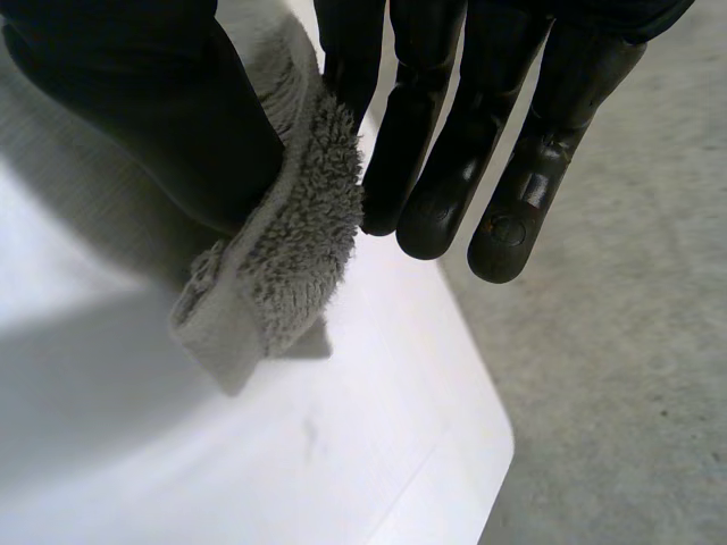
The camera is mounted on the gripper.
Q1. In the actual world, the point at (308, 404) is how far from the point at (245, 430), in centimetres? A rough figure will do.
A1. About 7 cm apart.

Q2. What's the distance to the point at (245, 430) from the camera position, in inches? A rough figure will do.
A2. About 13 in from the camera.

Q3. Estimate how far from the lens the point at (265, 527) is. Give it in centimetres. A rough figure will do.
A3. Approximately 32 cm.

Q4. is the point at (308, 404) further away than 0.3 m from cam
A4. Yep.

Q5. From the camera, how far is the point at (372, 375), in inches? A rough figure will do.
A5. The point at (372, 375) sits about 19 in away.

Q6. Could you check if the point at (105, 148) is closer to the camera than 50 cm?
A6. Yep.

